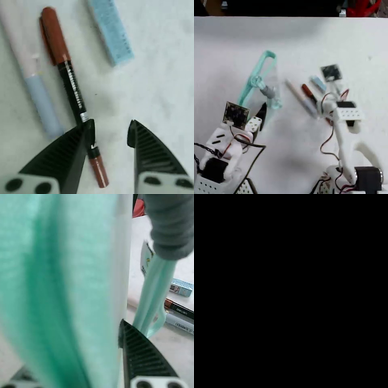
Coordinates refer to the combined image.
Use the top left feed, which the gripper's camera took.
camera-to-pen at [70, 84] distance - 143mm
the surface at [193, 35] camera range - 155mm
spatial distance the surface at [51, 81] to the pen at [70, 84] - 19mm
